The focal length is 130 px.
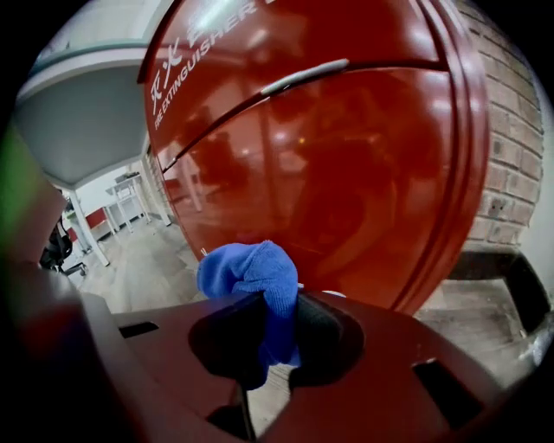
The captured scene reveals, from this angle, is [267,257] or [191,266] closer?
[267,257]

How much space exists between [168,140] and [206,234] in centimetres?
12.3

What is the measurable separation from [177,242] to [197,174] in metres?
0.819

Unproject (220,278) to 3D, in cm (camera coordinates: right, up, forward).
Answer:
(-5.1, -4.8, 10.4)

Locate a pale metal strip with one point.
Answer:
[303, 76]

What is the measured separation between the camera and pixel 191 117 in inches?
3.06

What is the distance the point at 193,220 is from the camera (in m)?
0.156

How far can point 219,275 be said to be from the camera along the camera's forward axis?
10.5 cm

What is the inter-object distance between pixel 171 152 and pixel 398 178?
0.200 m

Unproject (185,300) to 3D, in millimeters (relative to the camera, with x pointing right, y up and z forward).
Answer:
(-284, -236, 315)

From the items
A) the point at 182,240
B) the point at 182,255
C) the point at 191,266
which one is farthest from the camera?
the point at 182,240

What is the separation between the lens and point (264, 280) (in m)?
0.089

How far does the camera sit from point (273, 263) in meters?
0.094

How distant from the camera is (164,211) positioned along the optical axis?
42.28 inches

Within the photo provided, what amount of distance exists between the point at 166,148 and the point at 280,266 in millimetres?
190

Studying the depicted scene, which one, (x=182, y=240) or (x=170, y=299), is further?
(x=182, y=240)

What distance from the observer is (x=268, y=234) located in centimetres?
9.5

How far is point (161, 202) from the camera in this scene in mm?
1048
